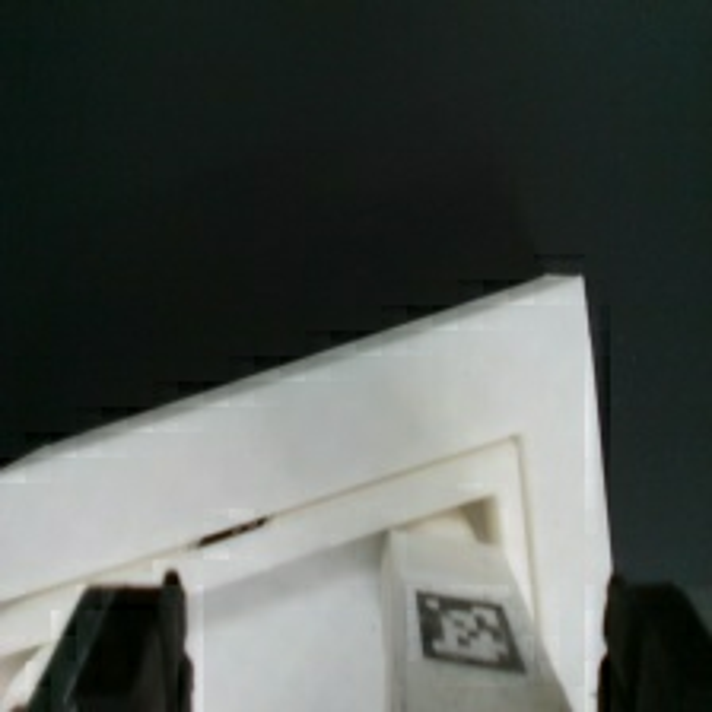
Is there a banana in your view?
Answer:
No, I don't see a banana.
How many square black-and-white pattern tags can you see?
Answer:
I can see one square black-and-white tag.
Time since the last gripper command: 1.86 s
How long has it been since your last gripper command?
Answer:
It has been 1.86 s since my last gripper command.
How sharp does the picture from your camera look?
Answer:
Soft and slightly blurry.
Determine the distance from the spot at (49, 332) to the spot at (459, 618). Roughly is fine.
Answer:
About 141 mm apart.
